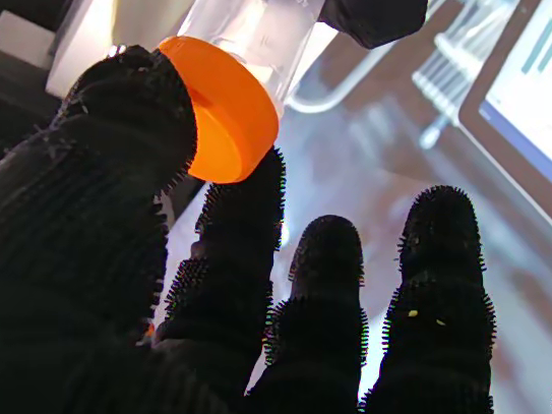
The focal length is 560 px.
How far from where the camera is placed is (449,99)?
0.843 metres

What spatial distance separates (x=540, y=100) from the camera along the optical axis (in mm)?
731

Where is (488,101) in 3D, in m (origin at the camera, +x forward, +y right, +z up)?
(0.792, 0.307, 0.153)

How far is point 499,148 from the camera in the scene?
751 millimetres

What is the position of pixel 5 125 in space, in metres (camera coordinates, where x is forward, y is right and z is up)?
(2.965, -1.442, 0.437)

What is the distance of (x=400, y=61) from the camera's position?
94.9 centimetres

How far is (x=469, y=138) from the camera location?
0.793m

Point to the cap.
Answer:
(228,112)

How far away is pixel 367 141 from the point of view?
94.2 cm

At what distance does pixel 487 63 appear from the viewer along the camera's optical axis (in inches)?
32.17

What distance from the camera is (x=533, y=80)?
2.461 ft

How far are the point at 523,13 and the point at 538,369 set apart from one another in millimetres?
502
